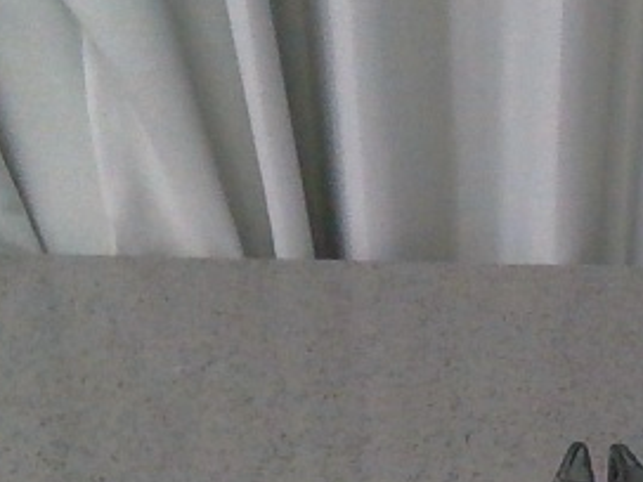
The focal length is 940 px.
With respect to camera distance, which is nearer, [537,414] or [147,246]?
[537,414]

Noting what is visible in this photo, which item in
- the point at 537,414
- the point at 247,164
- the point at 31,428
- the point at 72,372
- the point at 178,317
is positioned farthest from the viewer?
the point at 247,164

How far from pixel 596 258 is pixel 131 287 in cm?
34.4

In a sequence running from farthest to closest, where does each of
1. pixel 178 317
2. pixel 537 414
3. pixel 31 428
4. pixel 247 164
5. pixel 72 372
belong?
pixel 247 164, pixel 178 317, pixel 72 372, pixel 31 428, pixel 537 414

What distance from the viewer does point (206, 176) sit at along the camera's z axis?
0.712 metres

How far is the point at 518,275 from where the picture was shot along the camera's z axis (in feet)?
2.192

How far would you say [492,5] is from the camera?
0.623 m

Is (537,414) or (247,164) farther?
(247,164)

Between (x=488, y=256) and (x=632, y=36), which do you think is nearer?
(x=632, y=36)

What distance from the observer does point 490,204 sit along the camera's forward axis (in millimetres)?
701

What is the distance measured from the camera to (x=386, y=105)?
2.167 feet

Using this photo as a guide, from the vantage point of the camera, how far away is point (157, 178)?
28.13 inches

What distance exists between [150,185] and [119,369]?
159 millimetres

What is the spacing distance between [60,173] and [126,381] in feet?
0.674

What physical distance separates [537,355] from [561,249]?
129mm

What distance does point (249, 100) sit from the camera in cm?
66.6

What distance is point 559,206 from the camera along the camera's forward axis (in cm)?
66.0

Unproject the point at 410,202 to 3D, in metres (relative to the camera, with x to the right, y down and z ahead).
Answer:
(0.067, -0.029, 0.707)

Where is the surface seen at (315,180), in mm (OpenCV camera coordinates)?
(-3, -45, 723)

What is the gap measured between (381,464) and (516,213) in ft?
0.834

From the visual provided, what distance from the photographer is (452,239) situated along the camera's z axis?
742mm

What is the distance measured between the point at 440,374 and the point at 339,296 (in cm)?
11.7

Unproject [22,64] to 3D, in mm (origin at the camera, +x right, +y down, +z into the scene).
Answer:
(-204, -123, 704)
